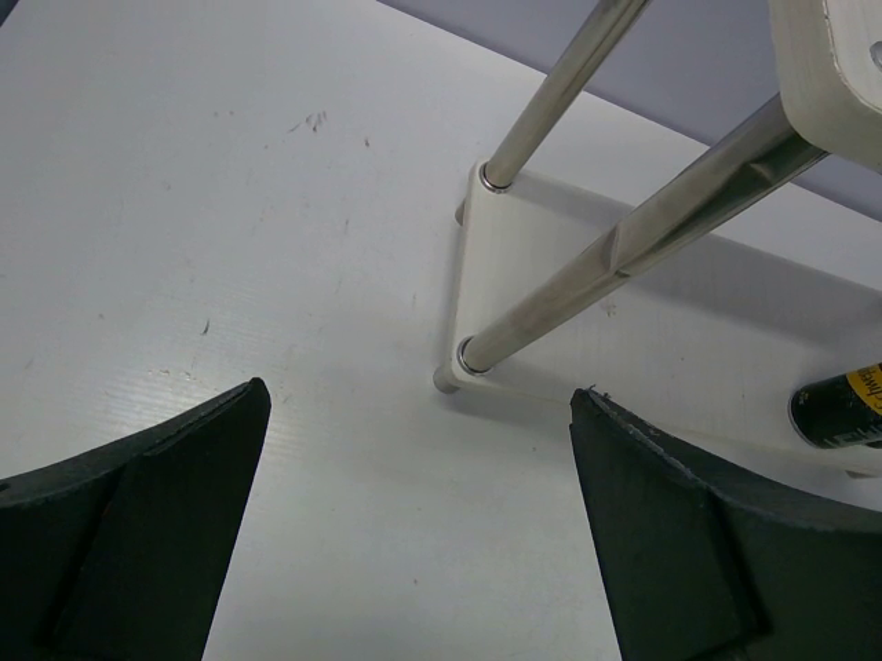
Q1. What left-right shift would put the TCP in line with the dark can located at 834,412 in cm? Answer in a sentence.
A1. I'd say 32.5 cm to the right.

Q2. Along the gripper's pointing direction, would the dark can located at 834,412 lie beyond a 8.3 cm advance? Write 1 for yes and 0 for no.
A2. 1

